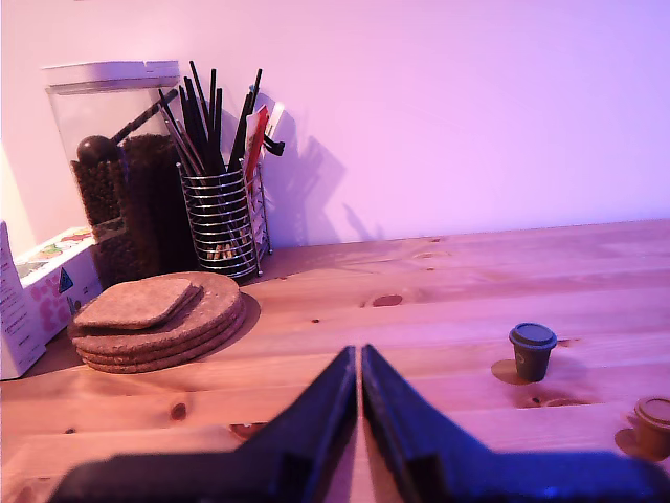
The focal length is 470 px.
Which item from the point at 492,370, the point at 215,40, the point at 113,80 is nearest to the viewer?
the point at 492,370

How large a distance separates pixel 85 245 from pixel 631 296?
23.68 inches

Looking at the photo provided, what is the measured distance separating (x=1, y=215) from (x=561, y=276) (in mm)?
786

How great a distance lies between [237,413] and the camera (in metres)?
0.383

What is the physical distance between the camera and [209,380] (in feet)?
1.436

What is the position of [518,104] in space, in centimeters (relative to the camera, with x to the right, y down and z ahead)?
(24.5, -20.6, 64.5)

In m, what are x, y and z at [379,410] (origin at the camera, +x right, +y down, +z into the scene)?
(0.008, 0.030, 0.091)

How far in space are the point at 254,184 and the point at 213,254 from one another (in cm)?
10.8

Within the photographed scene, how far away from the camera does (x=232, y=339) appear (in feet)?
1.608

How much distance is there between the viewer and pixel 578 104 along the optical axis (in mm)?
640

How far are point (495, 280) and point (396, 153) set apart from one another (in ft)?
0.766

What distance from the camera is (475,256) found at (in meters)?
0.643

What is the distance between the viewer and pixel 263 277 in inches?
25.72

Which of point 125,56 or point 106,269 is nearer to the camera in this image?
point 106,269

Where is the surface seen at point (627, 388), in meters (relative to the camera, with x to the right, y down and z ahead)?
(0.221, 0.101, 0.363)

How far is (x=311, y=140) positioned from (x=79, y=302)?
360mm

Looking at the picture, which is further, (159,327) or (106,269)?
(106,269)

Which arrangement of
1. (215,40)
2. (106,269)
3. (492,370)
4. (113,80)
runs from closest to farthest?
(492,370), (113,80), (106,269), (215,40)

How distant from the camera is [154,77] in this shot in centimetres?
51.8

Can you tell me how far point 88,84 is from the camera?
47.7 centimetres

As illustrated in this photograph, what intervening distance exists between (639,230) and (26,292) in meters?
0.722

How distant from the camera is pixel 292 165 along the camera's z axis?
2.249 ft

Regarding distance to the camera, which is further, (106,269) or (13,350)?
(106,269)
